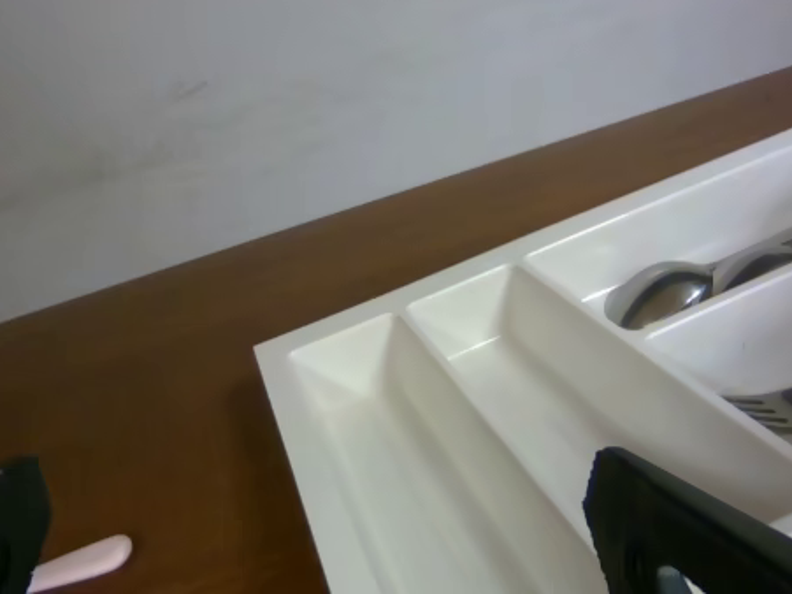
forward gap from fingertips along the gripper's pointing direction to the small spoon seen at <668, 287> - 24.3 centimetres
the white tray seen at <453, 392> left or right of hand - right
the white tray approach depth from fingertips - 16.6 centimetres
